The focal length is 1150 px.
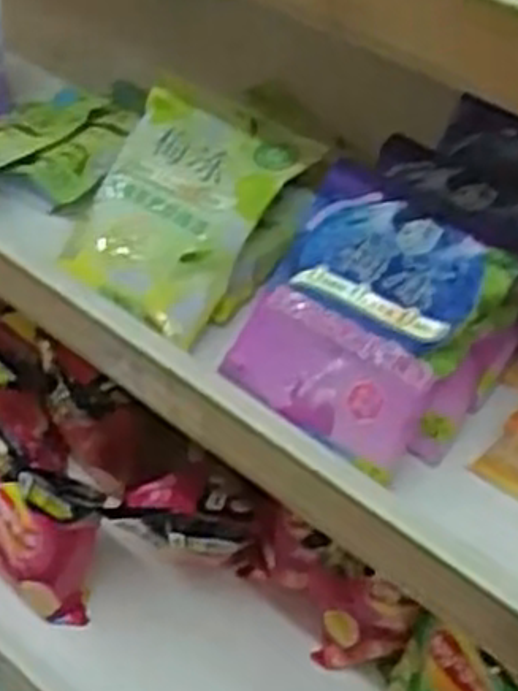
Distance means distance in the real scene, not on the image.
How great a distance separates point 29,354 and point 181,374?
0.450m

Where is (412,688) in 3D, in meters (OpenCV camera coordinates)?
(0.142, 0.319, 1.064)

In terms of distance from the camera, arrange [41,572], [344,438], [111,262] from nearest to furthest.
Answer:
1. [344,438]
2. [111,262]
3. [41,572]

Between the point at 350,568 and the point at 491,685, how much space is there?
6.15 inches

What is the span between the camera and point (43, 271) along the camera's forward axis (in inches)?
36.09

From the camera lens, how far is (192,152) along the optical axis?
92.5 centimetres

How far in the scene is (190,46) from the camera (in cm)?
116.3

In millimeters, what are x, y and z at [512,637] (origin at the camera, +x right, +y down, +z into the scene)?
(156, 182, 715)

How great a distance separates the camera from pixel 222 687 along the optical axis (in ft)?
3.897

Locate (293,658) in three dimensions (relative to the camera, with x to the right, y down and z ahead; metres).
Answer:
(0.035, 0.318, 1.154)

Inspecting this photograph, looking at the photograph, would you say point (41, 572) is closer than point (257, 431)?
No

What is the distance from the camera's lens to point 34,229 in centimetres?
99.5

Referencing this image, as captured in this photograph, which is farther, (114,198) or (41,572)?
(41,572)

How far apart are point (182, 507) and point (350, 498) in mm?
350

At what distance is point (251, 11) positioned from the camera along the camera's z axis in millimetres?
1095

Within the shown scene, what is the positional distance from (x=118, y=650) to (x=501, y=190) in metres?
0.666

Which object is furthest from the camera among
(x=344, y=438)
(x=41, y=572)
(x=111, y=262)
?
(x=41, y=572)

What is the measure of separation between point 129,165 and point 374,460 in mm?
335

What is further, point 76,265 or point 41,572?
point 41,572

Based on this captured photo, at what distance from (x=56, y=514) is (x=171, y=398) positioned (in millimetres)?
294

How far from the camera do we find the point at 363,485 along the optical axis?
0.778 meters

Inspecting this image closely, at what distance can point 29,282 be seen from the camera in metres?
0.917

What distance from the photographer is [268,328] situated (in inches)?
32.66
